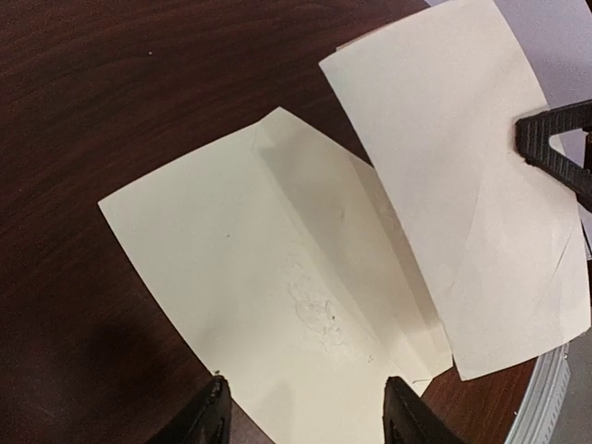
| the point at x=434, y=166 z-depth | 12.5 cm |
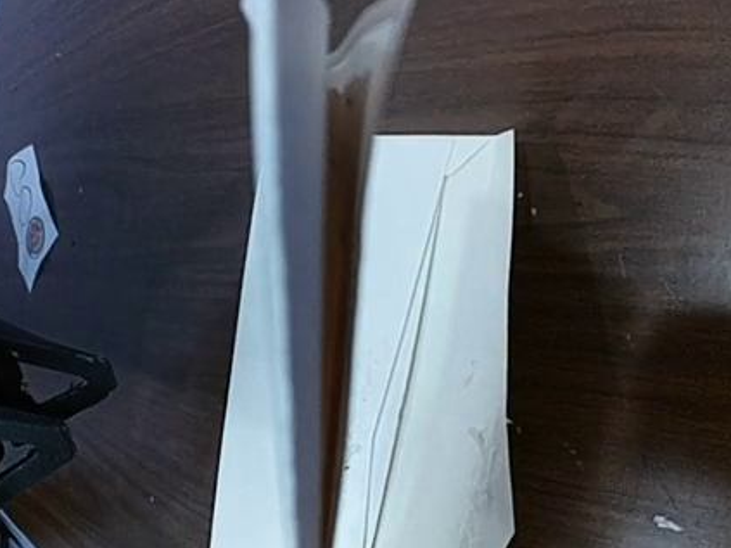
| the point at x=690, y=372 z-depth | 15.1 cm |
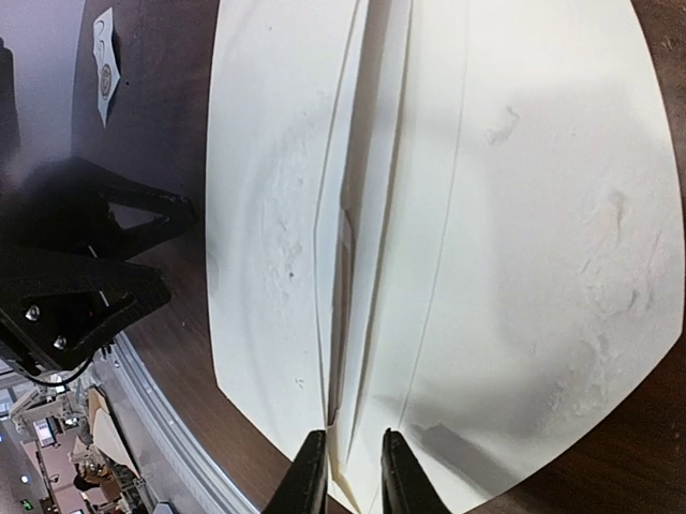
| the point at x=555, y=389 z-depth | 7.1 cm |
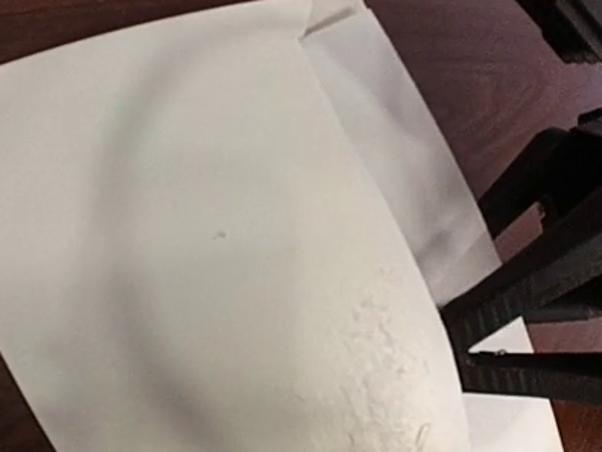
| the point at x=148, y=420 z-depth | 10.3 cm |
